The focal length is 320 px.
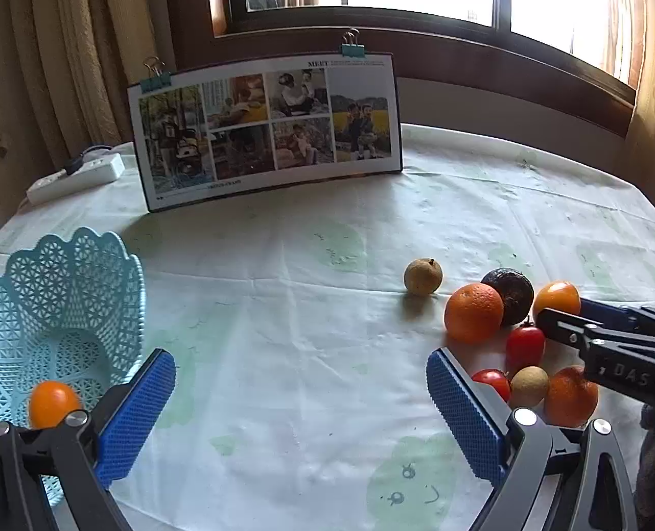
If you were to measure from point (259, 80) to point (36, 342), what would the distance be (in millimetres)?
322

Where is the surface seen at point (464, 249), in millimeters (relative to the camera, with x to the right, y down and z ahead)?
(119, -14, 255)

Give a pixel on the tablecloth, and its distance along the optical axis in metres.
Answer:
[301, 287], 0.222 metres

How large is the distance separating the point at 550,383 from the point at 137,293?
0.253m

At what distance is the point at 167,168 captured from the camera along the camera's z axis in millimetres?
284

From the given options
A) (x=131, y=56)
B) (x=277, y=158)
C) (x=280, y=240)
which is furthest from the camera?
(x=131, y=56)

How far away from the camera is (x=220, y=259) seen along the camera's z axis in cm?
24.4

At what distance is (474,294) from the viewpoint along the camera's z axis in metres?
0.175

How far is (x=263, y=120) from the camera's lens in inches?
11.47

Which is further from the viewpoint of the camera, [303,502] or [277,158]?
[277,158]

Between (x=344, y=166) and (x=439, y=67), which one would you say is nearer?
(x=344, y=166)

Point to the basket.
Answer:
[20, 317]

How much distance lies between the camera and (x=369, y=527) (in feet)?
0.359

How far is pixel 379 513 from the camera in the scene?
11.4 centimetres

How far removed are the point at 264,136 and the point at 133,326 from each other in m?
0.226

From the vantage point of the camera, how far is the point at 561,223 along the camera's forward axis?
29.1 cm

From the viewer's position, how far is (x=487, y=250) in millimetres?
255

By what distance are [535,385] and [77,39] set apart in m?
0.873

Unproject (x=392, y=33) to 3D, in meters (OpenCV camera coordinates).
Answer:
(0.155, -0.504, 0.538)
